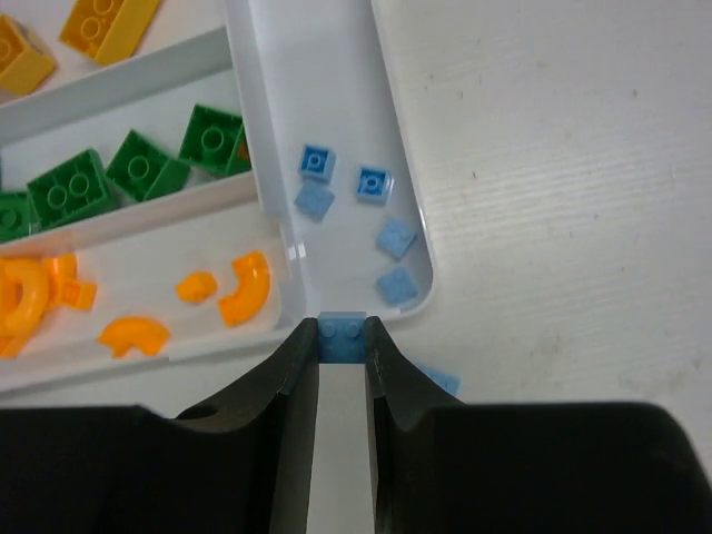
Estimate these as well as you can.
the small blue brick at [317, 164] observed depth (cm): 23.7
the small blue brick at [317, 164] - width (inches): 0.7
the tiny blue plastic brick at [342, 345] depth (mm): 137
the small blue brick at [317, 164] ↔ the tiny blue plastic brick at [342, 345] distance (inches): 5.1
